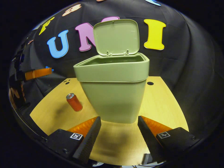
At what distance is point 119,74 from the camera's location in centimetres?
16.0

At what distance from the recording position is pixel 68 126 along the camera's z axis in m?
0.297

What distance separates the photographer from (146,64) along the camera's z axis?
143mm

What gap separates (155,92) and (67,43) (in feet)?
2.792

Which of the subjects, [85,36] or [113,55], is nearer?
[113,55]

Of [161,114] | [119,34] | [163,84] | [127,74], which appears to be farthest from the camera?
[163,84]

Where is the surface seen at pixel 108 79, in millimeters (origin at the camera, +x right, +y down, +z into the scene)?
(-8, -13, 172)

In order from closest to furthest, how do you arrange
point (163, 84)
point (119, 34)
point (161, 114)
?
point (119, 34) → point (161, 114) → point (163, 84)

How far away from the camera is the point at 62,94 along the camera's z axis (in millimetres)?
587

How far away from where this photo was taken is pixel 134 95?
0.621 feet

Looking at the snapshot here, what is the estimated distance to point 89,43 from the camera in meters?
0.484

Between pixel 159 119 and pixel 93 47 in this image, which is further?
pixel 93 47

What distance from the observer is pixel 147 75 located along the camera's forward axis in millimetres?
161

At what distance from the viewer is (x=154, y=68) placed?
551mm

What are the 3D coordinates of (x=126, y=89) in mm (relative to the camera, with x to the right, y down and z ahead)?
(36, 14, 180)

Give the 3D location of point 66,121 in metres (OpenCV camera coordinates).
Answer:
(-0.276, 0.242, 0.325)

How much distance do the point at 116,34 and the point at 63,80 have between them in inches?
37.13

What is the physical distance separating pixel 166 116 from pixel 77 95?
2.073 feet

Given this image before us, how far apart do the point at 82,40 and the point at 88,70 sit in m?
0.500

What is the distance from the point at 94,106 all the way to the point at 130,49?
301 millimetres

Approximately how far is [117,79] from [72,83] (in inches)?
29.15

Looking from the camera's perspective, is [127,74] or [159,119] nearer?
[127,74]

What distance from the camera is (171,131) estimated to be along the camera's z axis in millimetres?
54
